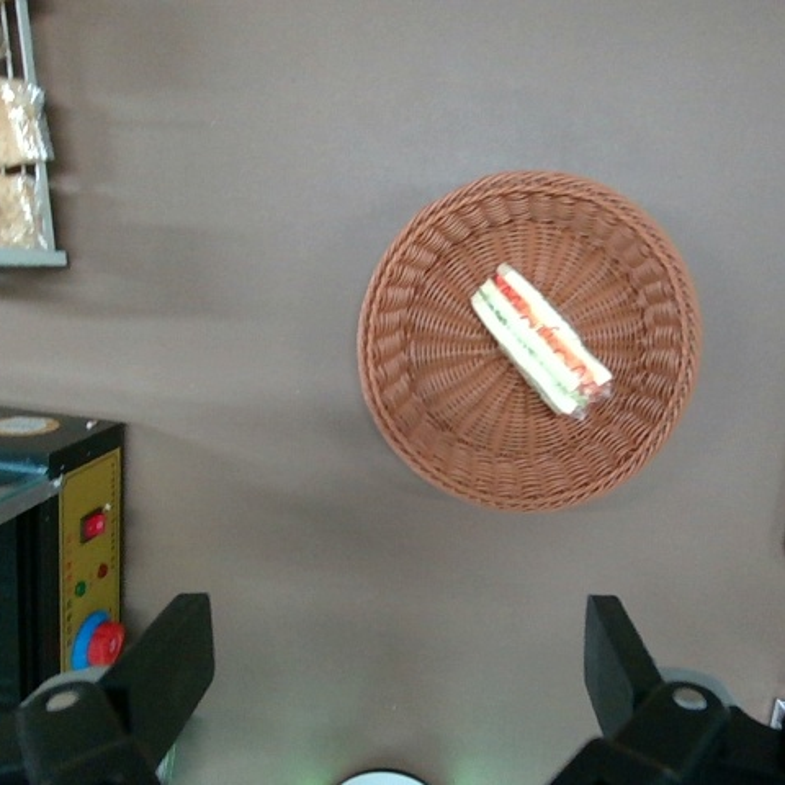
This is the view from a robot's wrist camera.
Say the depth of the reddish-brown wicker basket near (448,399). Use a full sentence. The reddish-brown wicker basket is at a depth of 23.6 inches.
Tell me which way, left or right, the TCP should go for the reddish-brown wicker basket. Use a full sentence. The reddish-brown wicker basket is positioned to the gripper's right.
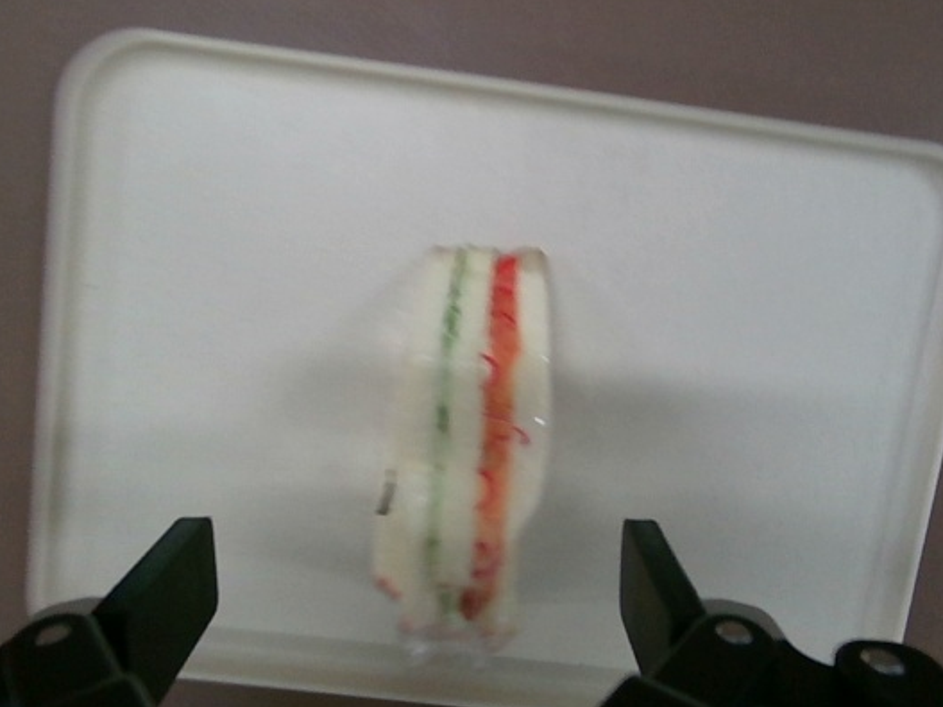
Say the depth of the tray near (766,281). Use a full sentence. The tray is at a depth of 11.6 inches.
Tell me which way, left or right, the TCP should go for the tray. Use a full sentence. The tray is positioned to the gripper's right.
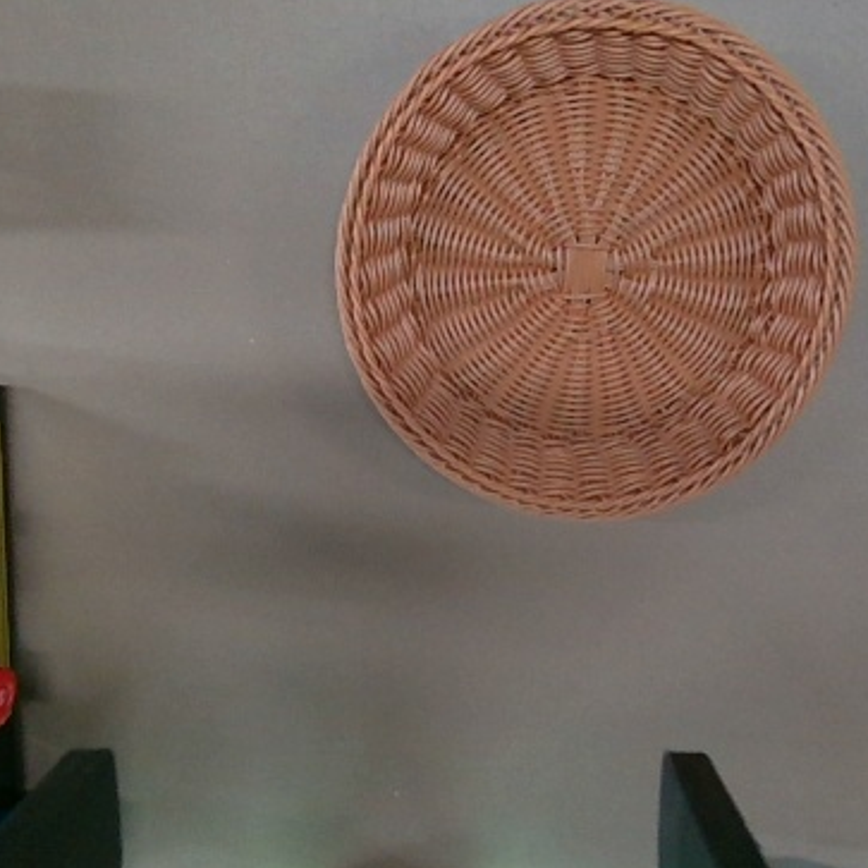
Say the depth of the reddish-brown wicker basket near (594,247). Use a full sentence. The reddish-brown wicker basket is at a depth of 22.1 inches.
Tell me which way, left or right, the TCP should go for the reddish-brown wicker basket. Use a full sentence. The reddish-brown wicker basket is positioned to the gripper's right.
